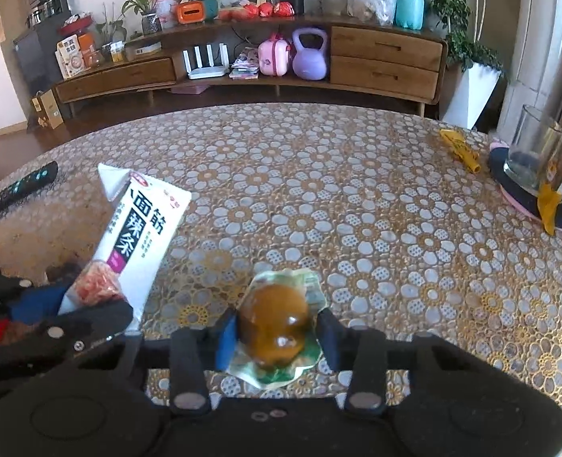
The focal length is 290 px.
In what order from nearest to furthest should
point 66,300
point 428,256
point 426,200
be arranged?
point 66,300 < point 428,256 < point 426,200

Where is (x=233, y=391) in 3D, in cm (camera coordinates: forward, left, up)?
(13.1, 2.3, -8.0)

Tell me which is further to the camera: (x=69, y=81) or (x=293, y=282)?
(x=69, y=81)

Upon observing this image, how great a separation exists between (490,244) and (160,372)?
253 millimetres

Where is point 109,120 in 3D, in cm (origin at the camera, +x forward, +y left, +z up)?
(161.9, 110.1, 71.4)

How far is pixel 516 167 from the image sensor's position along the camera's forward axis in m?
0.24

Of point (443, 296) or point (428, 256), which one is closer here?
point (443, 296)

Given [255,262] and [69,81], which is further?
[69,81]

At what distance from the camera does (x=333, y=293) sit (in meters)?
0.18

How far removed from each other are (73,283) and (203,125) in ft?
0.91

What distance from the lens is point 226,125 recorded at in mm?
340

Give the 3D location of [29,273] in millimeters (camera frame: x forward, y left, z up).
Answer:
(201, 233, -38)

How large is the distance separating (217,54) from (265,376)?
1.75 meters

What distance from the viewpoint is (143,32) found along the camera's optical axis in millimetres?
1380

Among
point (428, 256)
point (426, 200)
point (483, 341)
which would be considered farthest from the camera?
point (426, 200)

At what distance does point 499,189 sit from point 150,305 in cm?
33.1

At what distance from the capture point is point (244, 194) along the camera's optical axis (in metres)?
0.25

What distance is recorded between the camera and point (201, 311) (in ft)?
0.58

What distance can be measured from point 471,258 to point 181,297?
0.21m

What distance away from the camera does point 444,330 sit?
155 mm

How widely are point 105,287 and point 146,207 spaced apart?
0.180 ft

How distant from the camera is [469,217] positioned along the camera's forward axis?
8.64 inches

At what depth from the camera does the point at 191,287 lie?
0.617 feet
